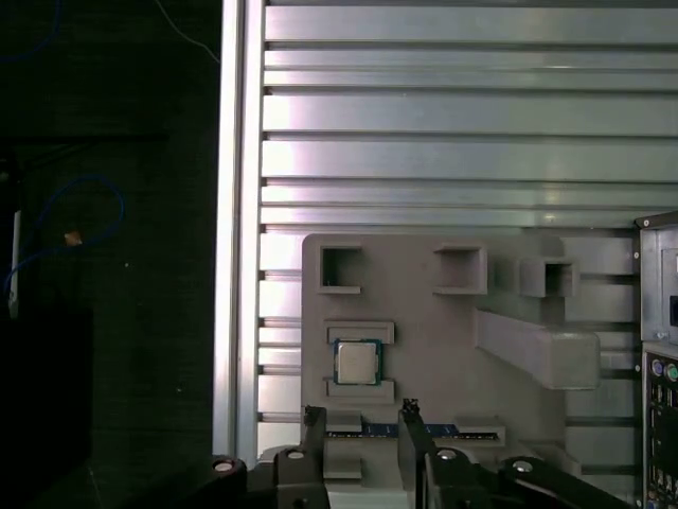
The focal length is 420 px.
Could you work out the distance between the grey fixture at (423, 308) and the point at (32, 286)? Use cm. Format: JSON
Answer: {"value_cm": 131.5}
At what distance from the camera does the grey fixture at (423, 308) appear? Use cm. Format: JSON
Answer: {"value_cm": 34.8}
Which has the lower depth value, the point at (180, 268) or the point at (353, 353)? Format: JSON
Answer: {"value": "point at (353, 353)"}
Which would the camera see as farther away: the point at (121, 89) or the cpu at (358, 363)? Format: JSON
Answer: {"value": "point at (121, 89)"}
I'd like to know which is nearer the camera: the point at (196, 33) or the point at (357, 109). Format: JSON
Answer: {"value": "point at (357, 109)"}
Does the gap between the lens and the point at (32, 286) exceed 200 cm? Format: JSON
Answer: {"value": false}
Compute the depth of the point at (224, 305) in camera coordinates. Use cm. Format: JSON
Answer: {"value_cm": 35.8}
